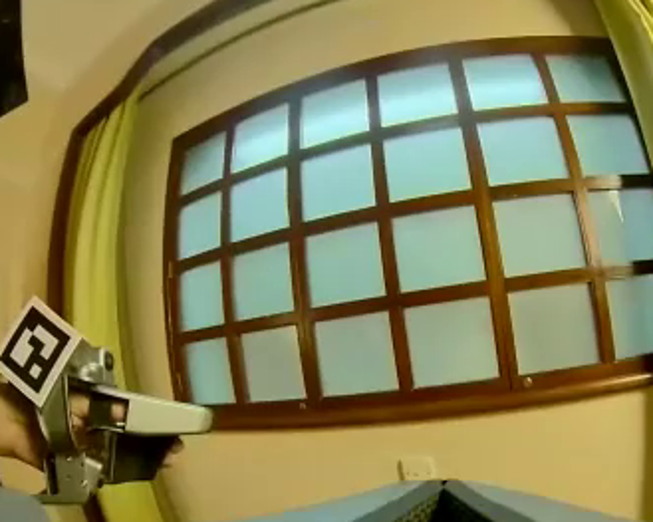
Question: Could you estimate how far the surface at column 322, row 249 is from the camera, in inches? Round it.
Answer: 35

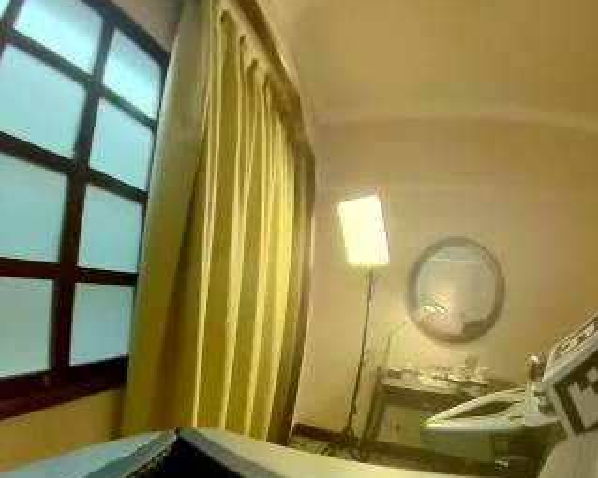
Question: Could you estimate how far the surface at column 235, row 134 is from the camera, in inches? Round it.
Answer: 41

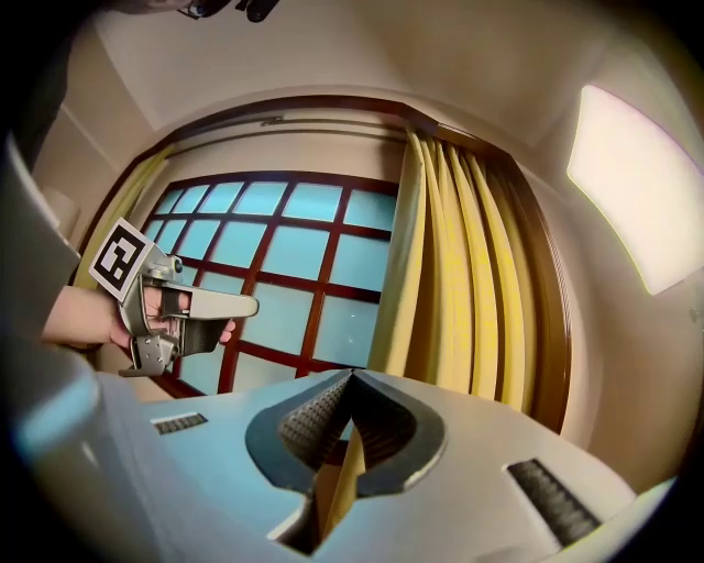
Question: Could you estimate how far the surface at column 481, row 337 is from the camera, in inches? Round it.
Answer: 13

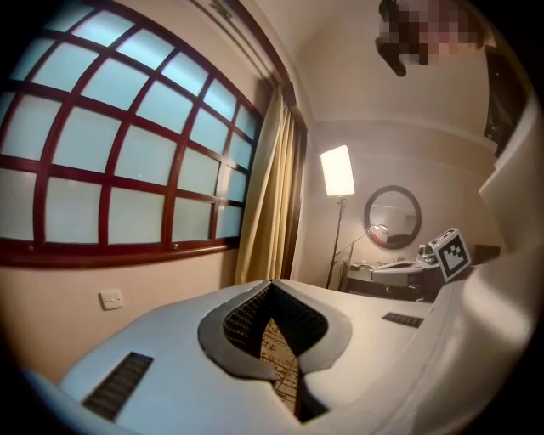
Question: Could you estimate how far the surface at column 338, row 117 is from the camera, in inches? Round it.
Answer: 61

